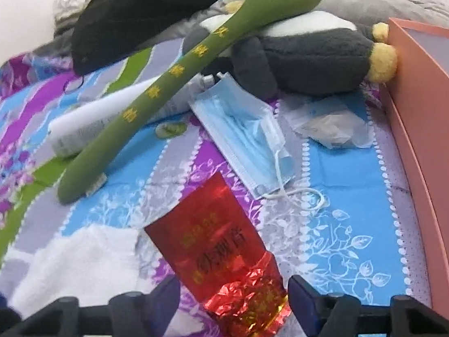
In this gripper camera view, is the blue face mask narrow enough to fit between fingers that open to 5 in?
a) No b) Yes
b)
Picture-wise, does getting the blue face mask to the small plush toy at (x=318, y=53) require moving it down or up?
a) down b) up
b)
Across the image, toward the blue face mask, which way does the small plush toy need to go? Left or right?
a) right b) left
b)
